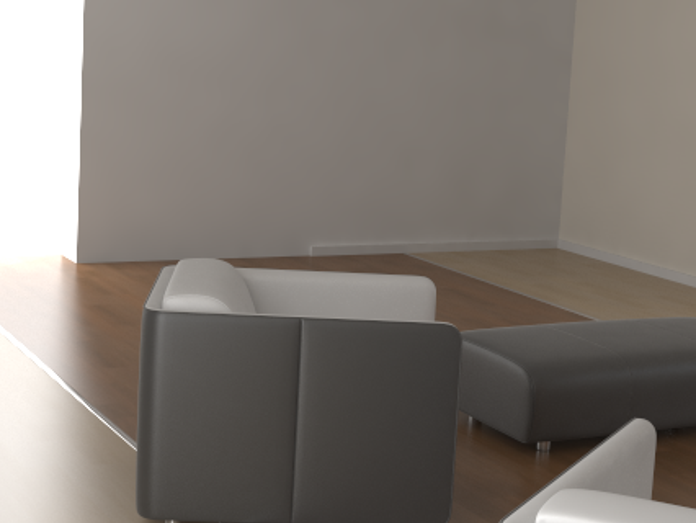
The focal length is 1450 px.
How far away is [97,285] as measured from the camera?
779 centimetres

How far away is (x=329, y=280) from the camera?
4.79 metres

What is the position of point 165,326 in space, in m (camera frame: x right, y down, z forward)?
(-0.51, 0.18, 4.08)

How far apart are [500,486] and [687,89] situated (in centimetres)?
458

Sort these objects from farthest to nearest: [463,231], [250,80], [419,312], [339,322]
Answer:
1. [463,231]
2. [250,80]
3. [419,312]
4. [339,322]

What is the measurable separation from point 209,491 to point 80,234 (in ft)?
14.6

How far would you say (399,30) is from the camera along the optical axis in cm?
910

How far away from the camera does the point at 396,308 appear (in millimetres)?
4815

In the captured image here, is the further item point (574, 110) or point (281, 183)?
point (574, 110)

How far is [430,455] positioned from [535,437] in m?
1.01

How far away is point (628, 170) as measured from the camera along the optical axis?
925 cm

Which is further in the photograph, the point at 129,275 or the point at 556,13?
the point at 556,13

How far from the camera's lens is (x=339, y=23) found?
29.2ft

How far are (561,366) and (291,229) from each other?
4063 mm

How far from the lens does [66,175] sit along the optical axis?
28.0 feet

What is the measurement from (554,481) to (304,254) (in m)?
6.36

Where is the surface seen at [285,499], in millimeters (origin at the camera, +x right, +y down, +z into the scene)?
(-180, 680, 4179)

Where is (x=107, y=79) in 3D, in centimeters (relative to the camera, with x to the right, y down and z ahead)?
(-138, -104, 828)

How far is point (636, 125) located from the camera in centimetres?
916

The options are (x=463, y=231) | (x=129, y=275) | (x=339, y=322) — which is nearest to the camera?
(x=339, y=322)

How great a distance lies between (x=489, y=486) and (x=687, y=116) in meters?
4.55

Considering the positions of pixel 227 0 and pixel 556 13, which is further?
pixel 556 13

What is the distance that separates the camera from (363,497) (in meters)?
4.19
